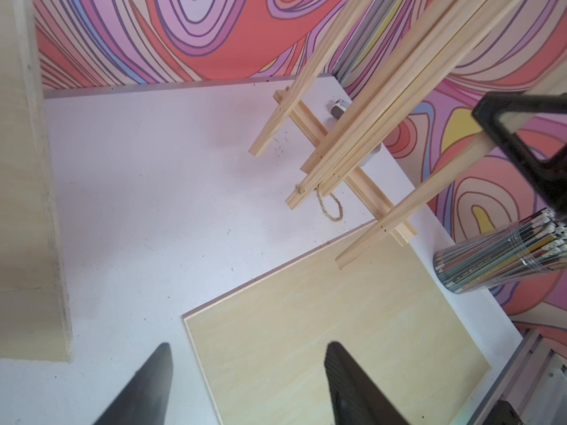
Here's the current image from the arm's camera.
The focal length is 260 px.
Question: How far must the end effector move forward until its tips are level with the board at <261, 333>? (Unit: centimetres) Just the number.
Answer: 18.5

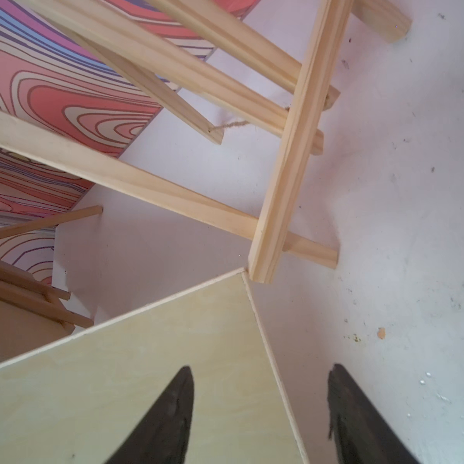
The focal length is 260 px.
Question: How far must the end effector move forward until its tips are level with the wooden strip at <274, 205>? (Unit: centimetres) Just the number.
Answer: 8.4

